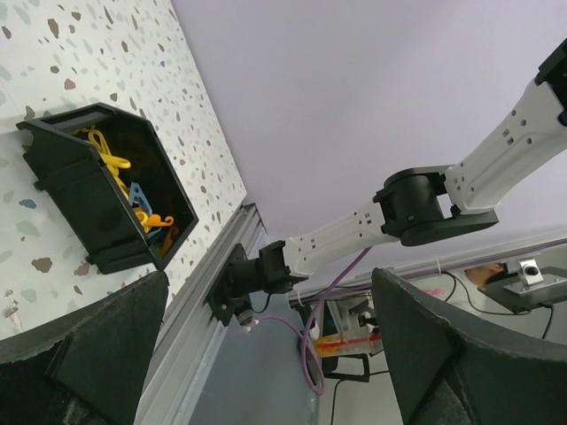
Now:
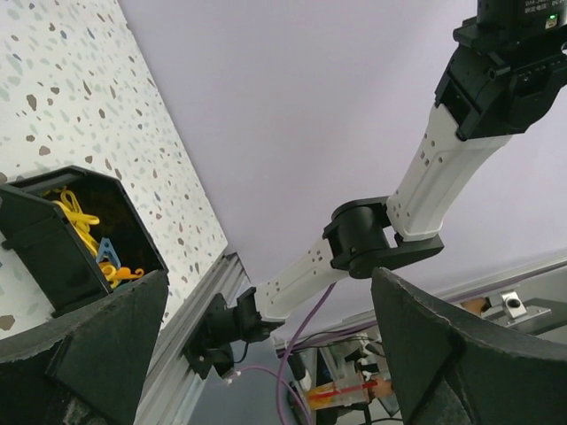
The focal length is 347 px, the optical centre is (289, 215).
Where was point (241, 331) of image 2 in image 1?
[263, 283]
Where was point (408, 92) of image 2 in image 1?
[452, 41]
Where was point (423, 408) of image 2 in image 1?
on the gripper
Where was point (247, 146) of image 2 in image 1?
[272, 92]
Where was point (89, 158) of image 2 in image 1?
[114, 95]
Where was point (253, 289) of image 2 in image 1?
[282, 242]
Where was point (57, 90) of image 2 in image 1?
[78, 16]
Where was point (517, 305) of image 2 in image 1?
[535, 272]
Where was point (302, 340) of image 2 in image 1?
[315, 293]
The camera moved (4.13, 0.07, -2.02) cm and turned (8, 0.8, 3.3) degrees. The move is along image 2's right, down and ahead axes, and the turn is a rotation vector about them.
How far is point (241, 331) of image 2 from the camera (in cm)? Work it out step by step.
Same point in image 1: (263, 283)
Lens distortion: small
With the camera's turn undone = (263, 283) rotated by (-8, -0.8, -3.3) degrees = (263, 337)
Disparity in x = 263 - 241 = 22 px
Pixels from centre = 263 - 289 = -26 px
Depth = (focal length · move right - pixels from centre · move ahead) / disparity = (347 · 4.13 - (-26) · (-2.02)) / 22 = (1433.11 - 52.52) / 22 = 1380.59 / 22 = 62.8 cm
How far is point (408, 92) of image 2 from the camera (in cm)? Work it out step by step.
Same point in image 1: (452, 41)
Lens distortion: small
With the camera's turn undone = (452, 41) rotated by (-8, -0.8, -3.3) degrees = (429, 91)
Disparity in x = 429 - 408 = 21 px
Pixels from centre = 429 - 289 = 140 px
Depth = (focal length · move right - pixels from centre · move ahead) / disparity = (347 · 4.13 - 140 · (-2.02)) / 21 = (1433.11 - (-282.8)) / 21 = 1715.91 / 21 = 81.7 cm
